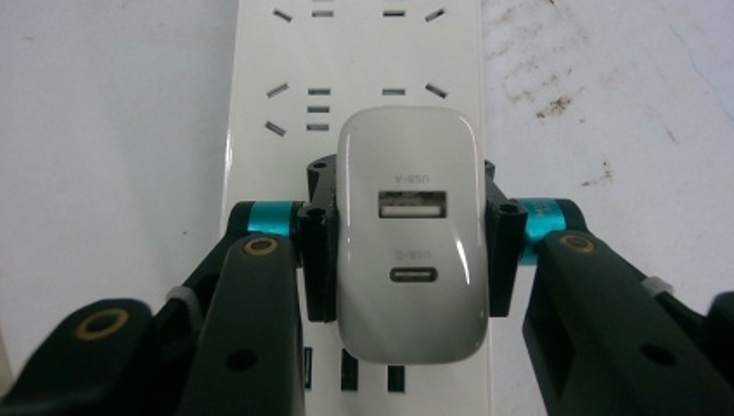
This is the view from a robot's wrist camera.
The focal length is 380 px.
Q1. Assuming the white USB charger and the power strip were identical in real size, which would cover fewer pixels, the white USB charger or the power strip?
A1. the power strip

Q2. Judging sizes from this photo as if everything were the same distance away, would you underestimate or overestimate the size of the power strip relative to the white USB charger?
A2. underestimate

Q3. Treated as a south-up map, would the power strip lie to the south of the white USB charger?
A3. yes

